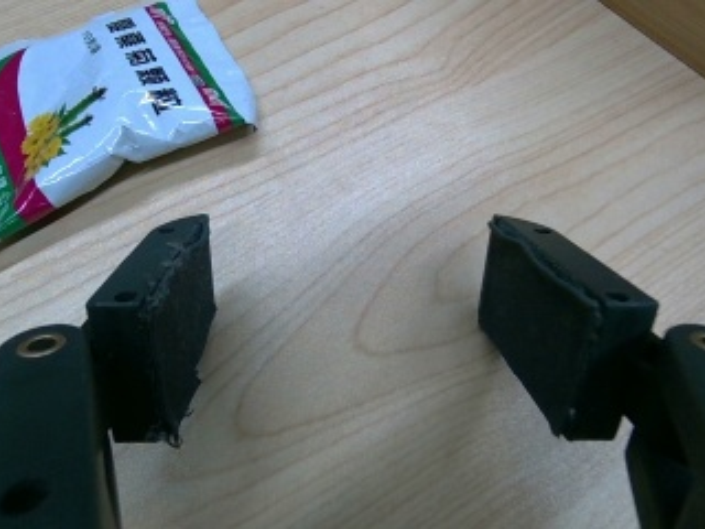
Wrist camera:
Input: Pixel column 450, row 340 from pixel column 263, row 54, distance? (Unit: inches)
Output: 3.8 inches
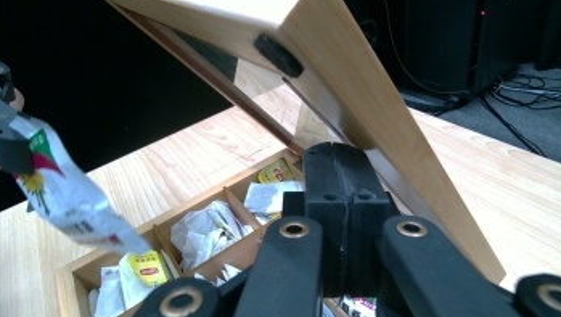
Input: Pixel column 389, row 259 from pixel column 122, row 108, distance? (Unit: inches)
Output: 38.7 inches
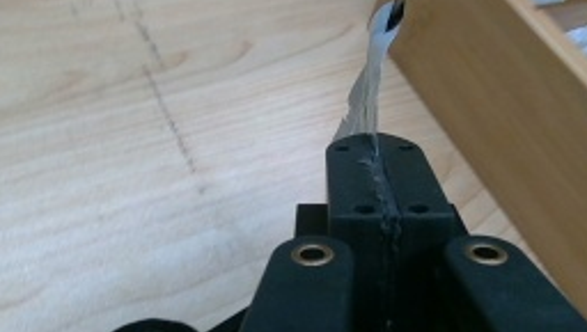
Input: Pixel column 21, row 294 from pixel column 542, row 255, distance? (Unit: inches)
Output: 8.1 inches
